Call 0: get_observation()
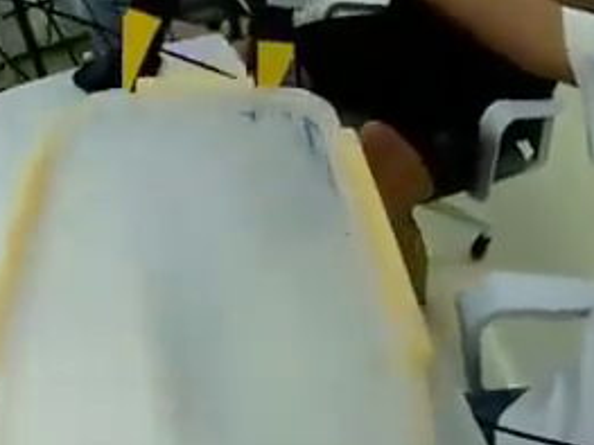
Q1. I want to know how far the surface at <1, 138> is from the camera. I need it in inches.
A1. Approximately 16.4 inches.

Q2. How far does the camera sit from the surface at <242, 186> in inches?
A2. The camera is 7.1 inches from the surface at <242, 186>.

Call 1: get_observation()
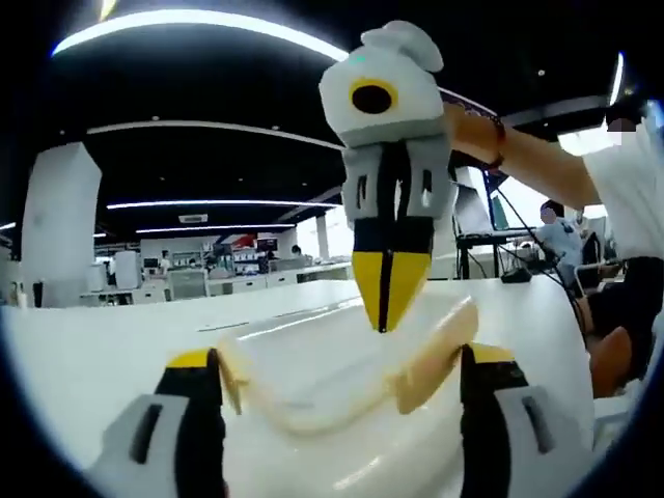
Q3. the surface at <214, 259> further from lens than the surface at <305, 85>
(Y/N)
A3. Y

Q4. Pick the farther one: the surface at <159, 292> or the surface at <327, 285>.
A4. The farther one is the surface at <159, 292>.

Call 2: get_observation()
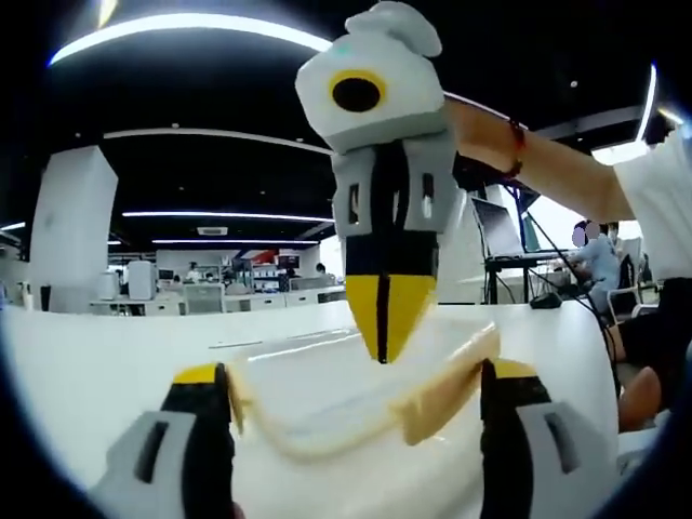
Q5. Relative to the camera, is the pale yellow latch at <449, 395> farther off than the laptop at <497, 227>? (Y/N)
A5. N

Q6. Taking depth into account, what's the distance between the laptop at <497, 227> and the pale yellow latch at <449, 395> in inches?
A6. My estimate is 35.3 inches.

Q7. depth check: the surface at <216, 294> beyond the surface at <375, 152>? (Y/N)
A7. Y

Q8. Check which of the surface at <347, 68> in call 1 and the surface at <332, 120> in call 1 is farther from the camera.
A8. The more distant is the surface at <332, 120> in call 1.

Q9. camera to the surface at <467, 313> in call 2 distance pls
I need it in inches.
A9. Its depth is about 22.3 inches.

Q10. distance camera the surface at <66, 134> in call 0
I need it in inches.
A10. I'd say 7.3 inches.

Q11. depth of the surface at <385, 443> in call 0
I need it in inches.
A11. It's roughly 4.9 inches from the lens.

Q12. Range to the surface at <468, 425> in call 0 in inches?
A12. Looks like 9.3 inches.

